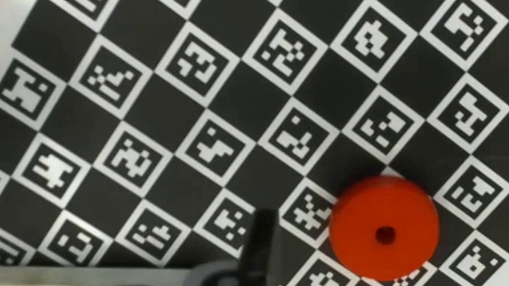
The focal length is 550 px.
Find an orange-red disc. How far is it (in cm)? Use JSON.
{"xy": [384, 221], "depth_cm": 18.2}
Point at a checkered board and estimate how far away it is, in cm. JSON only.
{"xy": [264, 40], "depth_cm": 17.2}
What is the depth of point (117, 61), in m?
0.175
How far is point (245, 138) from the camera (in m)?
0.183
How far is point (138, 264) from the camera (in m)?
0.198
